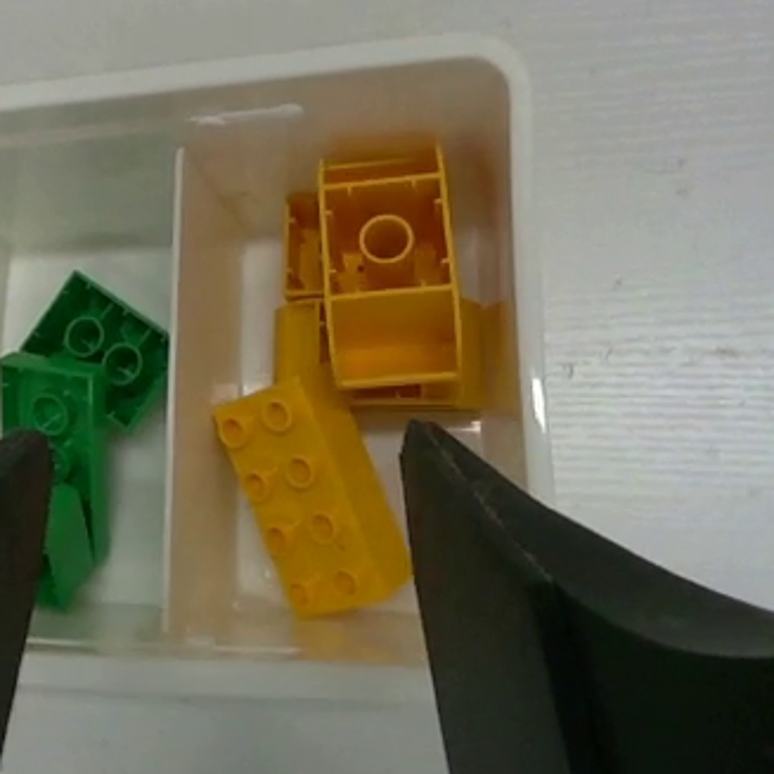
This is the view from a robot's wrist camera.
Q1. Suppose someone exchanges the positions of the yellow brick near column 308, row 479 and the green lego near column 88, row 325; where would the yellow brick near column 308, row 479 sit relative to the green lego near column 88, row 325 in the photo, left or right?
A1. left

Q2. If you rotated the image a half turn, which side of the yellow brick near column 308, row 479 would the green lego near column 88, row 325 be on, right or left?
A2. right

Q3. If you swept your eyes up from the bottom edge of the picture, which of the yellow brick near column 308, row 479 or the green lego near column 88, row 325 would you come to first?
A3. the yellow brick

